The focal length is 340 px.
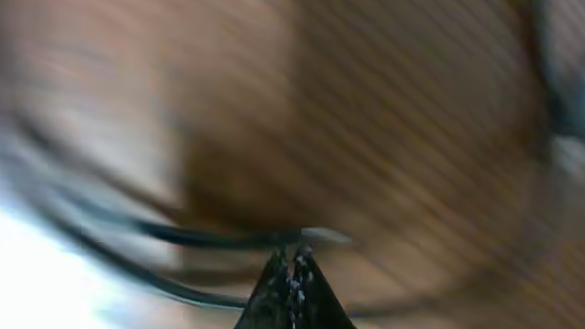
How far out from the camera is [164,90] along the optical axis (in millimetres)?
99

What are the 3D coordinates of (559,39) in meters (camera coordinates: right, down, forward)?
(0.109, -0.051, 0.142)

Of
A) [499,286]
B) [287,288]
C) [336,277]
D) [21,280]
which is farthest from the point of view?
[499,286]

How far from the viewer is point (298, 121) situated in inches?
4.45

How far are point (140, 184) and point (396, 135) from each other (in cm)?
8.8

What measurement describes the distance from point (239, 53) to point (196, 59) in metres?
0.013

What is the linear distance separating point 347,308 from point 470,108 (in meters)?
0.090

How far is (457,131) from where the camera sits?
0.133 meters

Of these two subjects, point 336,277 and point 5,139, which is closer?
point 5,139

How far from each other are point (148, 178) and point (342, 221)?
2.64 inches

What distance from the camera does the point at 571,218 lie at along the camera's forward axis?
0.531 feet

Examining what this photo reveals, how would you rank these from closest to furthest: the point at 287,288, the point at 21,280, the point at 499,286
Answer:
the point at 287,288
the point at 21,280
the point at 499,286

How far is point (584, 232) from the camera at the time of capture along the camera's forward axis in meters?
0.166

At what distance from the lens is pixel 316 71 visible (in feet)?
0.367

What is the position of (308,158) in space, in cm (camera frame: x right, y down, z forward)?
(0.5, -0.2, 11.6)

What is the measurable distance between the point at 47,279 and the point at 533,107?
0.611 feet

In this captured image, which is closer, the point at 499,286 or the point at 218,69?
the point at 218,69

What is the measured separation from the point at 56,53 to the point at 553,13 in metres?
0.177

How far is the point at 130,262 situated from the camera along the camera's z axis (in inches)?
4.08

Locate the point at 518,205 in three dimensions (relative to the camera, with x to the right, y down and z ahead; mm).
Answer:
(97, 18, 150)

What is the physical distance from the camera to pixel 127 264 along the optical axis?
103mm

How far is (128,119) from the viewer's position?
97 mm

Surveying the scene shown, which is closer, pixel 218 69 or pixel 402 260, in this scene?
pixel 218 69
